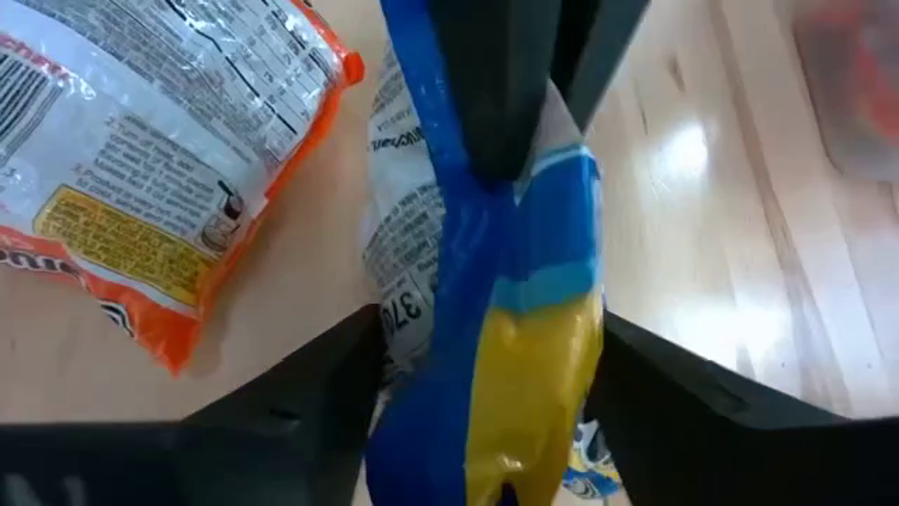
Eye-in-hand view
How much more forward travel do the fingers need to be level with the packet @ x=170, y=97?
1.0 inches.
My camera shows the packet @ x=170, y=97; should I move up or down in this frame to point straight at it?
Up.
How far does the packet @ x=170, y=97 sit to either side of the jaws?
Left by 3.2 inches.
